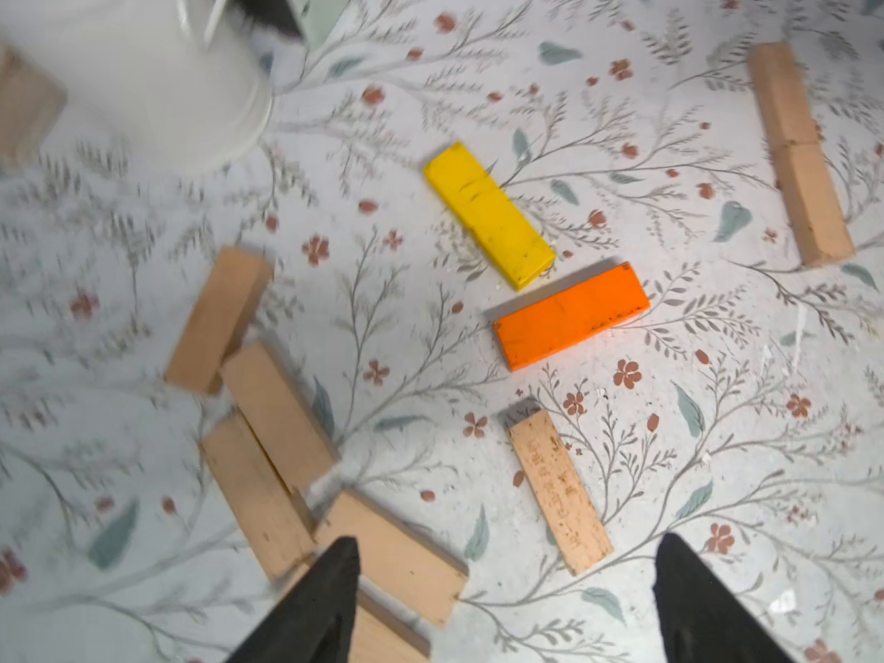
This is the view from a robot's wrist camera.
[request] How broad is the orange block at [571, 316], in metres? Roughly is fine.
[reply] 0.03
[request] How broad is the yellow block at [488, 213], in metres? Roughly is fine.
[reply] 0.03
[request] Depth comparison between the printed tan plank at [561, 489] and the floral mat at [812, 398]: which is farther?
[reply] floral mat
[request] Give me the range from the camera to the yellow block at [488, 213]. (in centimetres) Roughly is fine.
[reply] 25
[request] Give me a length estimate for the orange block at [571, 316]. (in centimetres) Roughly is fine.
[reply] 9
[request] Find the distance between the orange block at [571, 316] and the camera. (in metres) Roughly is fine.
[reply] 0.24
